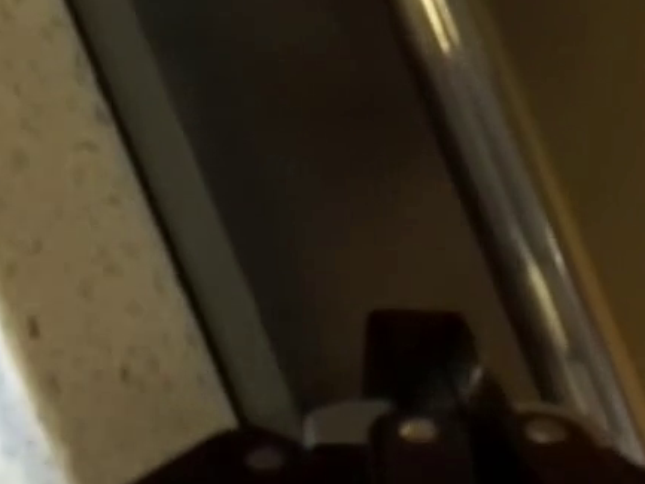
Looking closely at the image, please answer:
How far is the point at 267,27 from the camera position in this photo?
189mm

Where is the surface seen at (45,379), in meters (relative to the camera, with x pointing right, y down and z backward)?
(-0.037, 0.018, -0.143)

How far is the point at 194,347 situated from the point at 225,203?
0.023 metres

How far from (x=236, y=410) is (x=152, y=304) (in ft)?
0.074

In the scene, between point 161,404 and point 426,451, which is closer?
point 426,451

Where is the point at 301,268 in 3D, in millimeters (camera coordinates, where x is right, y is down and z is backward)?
(-4, 4, -180)

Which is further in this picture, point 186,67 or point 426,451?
point 186,67

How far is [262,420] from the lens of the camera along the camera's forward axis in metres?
0.171

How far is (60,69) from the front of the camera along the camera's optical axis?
16.2cm

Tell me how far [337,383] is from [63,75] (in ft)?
0.215

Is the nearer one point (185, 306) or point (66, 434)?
point (66, 434)

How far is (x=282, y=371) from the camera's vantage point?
0.560 ft

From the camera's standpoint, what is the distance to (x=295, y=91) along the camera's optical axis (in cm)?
19.0

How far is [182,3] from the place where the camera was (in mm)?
175

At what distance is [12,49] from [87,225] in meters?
0.028

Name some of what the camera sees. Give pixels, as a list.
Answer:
- metal bar handle [446, 40]

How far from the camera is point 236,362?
0.171m

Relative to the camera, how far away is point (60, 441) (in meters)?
0.143
